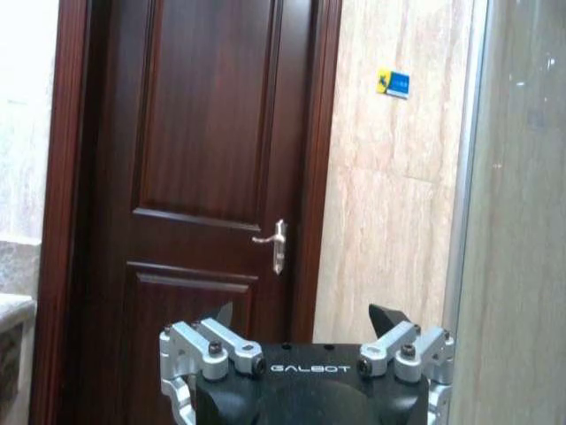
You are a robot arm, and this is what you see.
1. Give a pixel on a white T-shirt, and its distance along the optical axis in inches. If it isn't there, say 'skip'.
skip
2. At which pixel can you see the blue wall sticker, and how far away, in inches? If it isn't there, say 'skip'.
<393, 82>, 39.9 in
